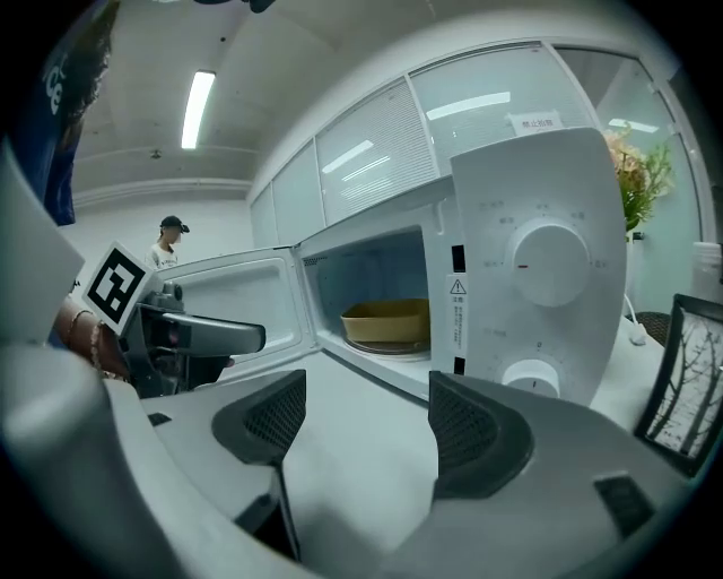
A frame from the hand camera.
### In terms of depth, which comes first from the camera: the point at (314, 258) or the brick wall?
Not in view

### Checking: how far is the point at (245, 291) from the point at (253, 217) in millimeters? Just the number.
3275

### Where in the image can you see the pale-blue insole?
Not found

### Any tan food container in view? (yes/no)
Yes

